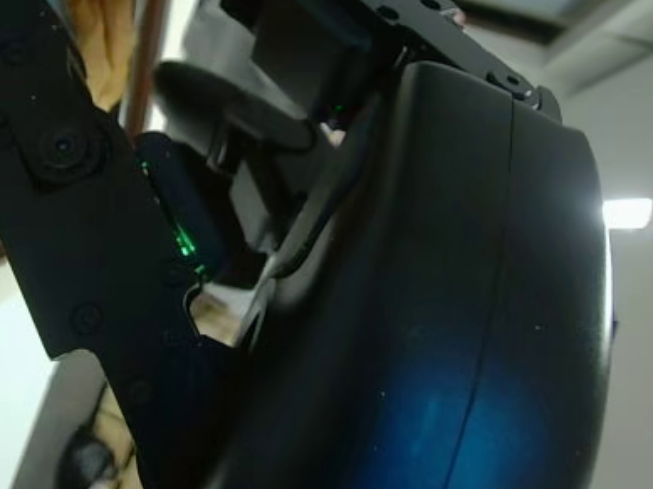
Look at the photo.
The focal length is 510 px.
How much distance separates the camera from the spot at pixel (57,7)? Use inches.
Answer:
I'd say 3.5 inches.
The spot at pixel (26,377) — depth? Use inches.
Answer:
19.7 inches from the camera.
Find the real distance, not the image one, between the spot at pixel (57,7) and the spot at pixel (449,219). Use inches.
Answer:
Around 3.3 inches.
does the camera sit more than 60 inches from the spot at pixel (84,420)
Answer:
yes
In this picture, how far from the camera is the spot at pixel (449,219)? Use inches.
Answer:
That's 2.5 inches.
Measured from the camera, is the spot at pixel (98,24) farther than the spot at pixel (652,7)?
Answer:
no
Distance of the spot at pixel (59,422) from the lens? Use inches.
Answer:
It's roughly 116.5 inches from the lens.
